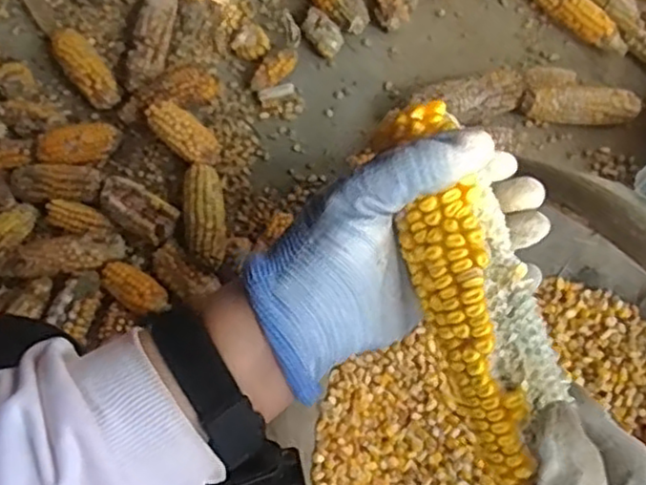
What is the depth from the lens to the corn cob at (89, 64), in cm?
84.0
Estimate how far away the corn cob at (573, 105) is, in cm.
79.3
